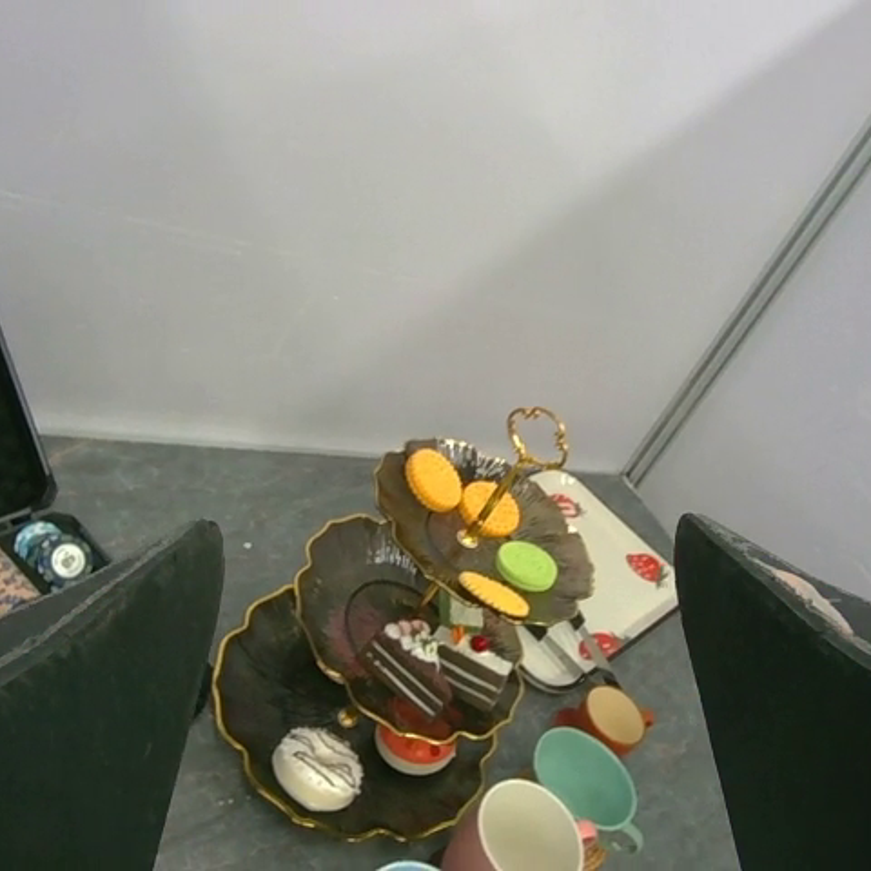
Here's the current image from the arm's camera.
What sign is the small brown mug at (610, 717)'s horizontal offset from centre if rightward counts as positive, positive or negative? Positive
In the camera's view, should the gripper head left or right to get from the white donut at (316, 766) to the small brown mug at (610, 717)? Right
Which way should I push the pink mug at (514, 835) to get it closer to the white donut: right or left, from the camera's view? Left
